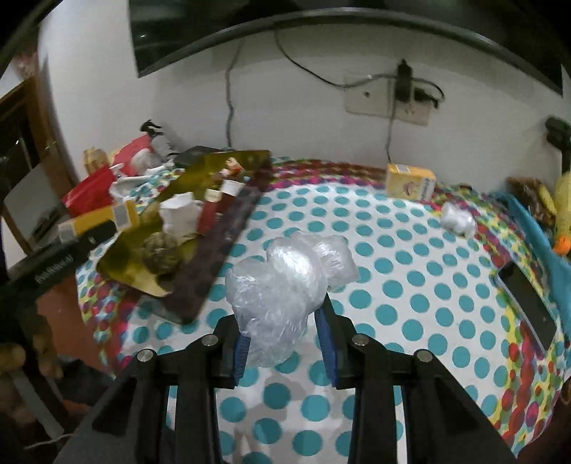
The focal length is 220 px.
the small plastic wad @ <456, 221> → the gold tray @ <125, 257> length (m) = 0.497
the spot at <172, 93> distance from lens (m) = 0.477
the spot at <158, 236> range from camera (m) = 0.239
